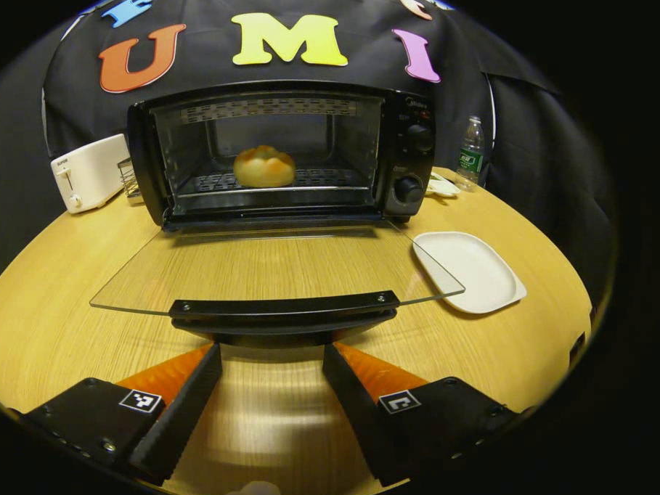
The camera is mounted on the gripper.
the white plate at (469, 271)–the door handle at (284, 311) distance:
0.227 metres
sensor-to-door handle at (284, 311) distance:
0.112 metres
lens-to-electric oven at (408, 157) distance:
0.227 metres
